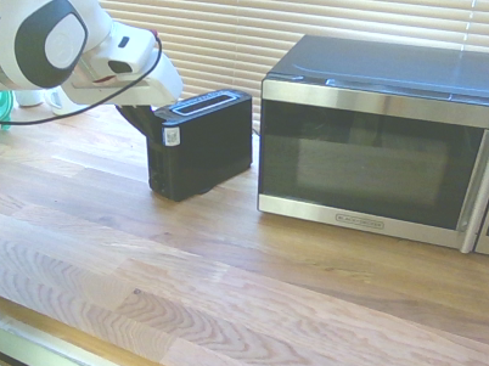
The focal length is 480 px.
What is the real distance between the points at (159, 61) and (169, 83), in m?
0.032
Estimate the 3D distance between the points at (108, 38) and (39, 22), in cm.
12.0
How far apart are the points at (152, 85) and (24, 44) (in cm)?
19.4
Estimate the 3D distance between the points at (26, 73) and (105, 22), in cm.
14.4
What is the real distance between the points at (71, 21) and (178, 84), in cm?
17.7
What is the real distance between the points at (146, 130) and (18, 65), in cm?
28.7
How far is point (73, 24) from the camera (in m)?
0.558
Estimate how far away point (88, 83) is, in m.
0.723
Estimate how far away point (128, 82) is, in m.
0.691
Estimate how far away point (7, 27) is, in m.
0.521
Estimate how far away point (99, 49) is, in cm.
63.0
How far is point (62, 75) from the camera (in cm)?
55.8
